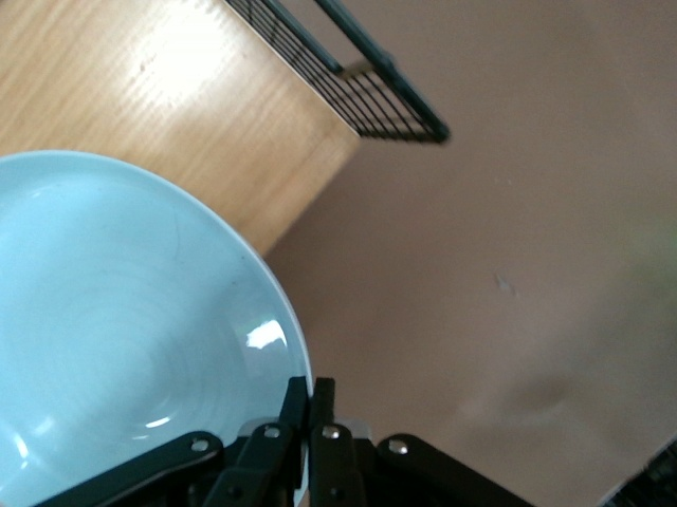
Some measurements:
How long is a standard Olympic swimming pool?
A standard Olympic swimming pool is 50 metres long.
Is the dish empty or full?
It looks empty
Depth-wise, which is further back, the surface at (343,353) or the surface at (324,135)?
The surface at (343,353).
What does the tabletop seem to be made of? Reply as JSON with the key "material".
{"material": "wood"}
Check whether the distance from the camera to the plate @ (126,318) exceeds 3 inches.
Yes.
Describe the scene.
A black gripper is at the rim of a shiny light blue dish. Behind it are a light brown wood-like surface and part of a dark wire rack, with a plain brownish surface filling the right side.
